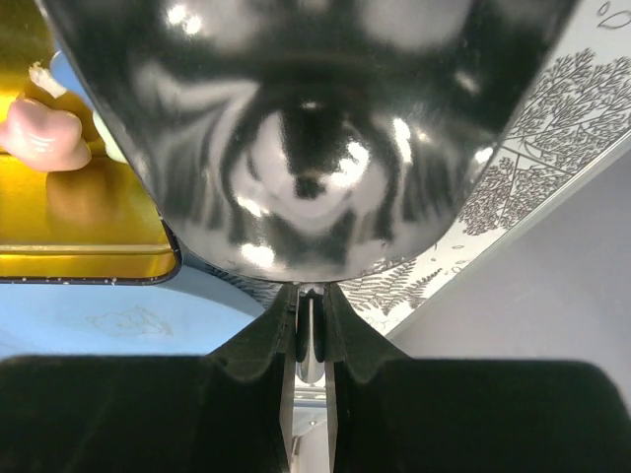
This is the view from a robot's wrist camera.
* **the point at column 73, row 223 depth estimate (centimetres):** 11.1
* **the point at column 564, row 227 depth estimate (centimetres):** 19.0
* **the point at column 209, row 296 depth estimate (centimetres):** 18.2
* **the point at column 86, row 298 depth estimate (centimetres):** 20.9
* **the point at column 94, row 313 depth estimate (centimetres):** 22.4
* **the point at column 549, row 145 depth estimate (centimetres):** 14.5
